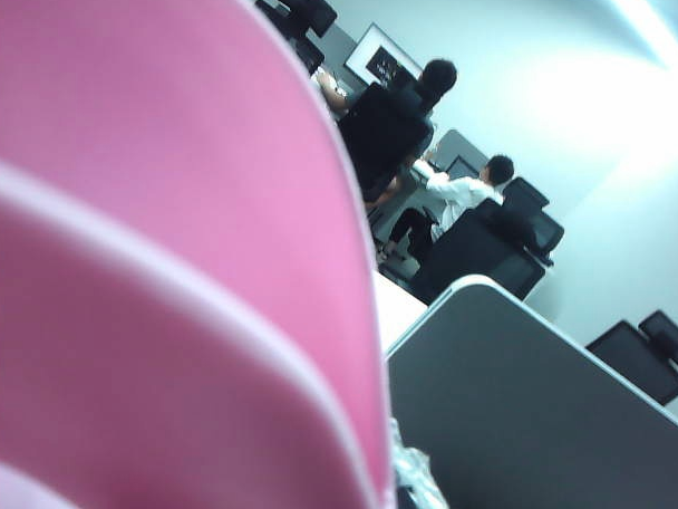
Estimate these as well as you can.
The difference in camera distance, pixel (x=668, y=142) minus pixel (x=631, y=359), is one hundred three centimetres.
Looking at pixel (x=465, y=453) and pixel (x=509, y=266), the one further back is pixel (x=509, y=266).
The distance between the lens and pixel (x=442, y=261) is two hundred three centimetres.
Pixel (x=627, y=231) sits three hundred eighteen centimetres from the camera.
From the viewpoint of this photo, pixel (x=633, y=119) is three hundred thirty-one centimetres away.
